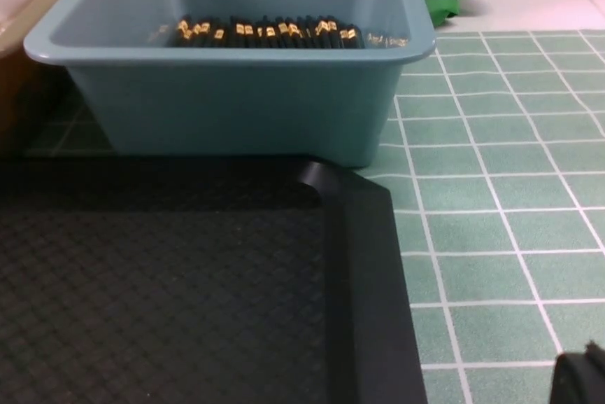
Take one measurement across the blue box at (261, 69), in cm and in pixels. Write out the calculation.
Real span ≈ 17.6 cm
Edges: (68, 69), (401, 69)
Span in the image = 401 − 68 = 333 px
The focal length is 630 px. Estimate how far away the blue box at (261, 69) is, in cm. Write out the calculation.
Depth = focal length × real span ÷ span in the image = 630 × 17.6 ÷ 333 = 33.3 cm
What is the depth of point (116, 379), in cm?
26.1
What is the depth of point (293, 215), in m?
0.35
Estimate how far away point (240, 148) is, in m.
0.39
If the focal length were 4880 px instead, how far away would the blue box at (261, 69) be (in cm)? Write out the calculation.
Depth = focal length × real span ÷ span in the image = 4880 × 17.6 ÷ 333 = 257.9 cm
